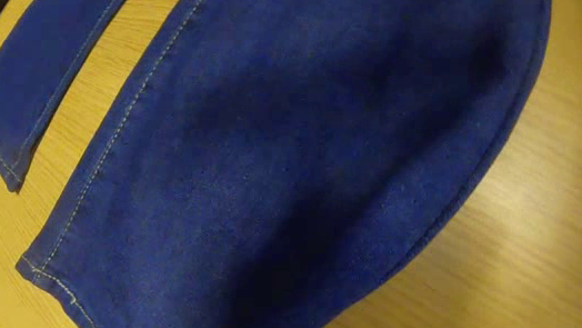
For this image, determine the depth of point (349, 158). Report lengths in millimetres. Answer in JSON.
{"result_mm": 129}
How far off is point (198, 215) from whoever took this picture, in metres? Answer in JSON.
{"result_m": 0.141}
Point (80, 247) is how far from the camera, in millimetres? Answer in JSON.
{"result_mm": 160}
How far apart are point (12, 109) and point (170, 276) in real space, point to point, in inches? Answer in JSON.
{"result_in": 9.2}
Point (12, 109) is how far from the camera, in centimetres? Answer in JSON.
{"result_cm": 23.2}
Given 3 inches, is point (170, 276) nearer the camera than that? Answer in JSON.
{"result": false}
